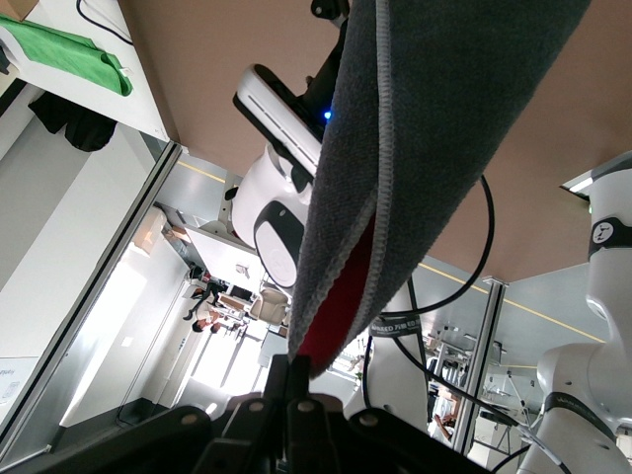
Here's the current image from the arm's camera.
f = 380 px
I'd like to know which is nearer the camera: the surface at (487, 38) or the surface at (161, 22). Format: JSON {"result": "surface at (487, 38)"}
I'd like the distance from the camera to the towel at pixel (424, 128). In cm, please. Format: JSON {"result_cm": 14.3}
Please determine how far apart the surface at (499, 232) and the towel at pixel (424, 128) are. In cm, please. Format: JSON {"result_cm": 96.7}
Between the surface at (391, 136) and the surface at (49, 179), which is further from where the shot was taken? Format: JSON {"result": "surface at (49, 179)"}
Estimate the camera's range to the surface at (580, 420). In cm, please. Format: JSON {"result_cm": 53.0}
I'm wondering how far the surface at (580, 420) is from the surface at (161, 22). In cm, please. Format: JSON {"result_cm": 98.3}
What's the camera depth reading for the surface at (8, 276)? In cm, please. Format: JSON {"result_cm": 216.7}
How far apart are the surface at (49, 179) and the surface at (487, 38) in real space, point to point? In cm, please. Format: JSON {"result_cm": 279.7}
